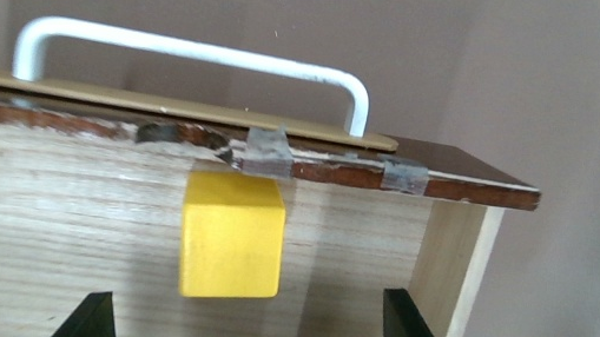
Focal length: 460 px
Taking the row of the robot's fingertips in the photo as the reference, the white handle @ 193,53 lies above it.
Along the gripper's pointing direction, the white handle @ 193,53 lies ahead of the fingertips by 2.2 inches.
